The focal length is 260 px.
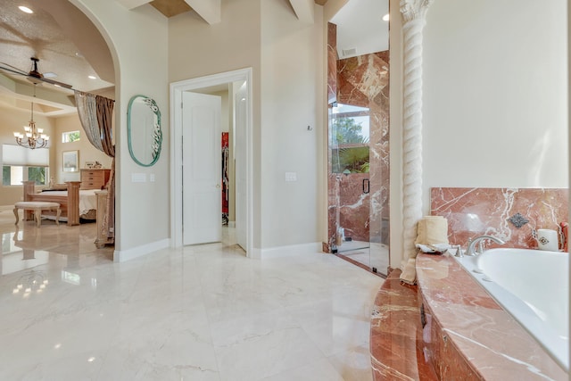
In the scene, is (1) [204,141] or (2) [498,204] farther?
(1) [204,141]

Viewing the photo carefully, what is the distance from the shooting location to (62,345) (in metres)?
1.50

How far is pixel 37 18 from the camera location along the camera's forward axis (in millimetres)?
3711

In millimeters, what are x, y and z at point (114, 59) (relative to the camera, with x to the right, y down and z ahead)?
(-2053, -1576, 3090)

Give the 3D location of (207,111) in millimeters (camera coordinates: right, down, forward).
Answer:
(-1195, -1215, 3936)

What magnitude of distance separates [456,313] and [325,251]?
248cm

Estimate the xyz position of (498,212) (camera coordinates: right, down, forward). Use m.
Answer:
(1.72, 0.18, 2.07)

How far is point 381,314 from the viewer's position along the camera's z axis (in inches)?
62.1

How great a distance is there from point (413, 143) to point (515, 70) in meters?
0.93

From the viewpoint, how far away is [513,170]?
2064mm

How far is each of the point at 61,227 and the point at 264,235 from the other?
4885mm

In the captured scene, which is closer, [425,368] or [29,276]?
[425,368]

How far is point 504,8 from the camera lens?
205 cm

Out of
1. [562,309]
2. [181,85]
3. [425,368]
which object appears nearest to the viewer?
[425,368]

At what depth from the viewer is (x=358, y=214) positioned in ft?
13.6

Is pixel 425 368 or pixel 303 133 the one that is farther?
pixel 303 133

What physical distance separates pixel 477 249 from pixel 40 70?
834cm

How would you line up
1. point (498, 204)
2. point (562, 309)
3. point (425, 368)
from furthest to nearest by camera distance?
point (498, 204) → point (562, 309) → point (425, 368)

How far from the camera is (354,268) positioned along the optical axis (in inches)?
114

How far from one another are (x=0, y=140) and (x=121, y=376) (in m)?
11.1

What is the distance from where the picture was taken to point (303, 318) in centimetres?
182

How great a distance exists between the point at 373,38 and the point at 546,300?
12.1 feet

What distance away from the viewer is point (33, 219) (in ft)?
21.0
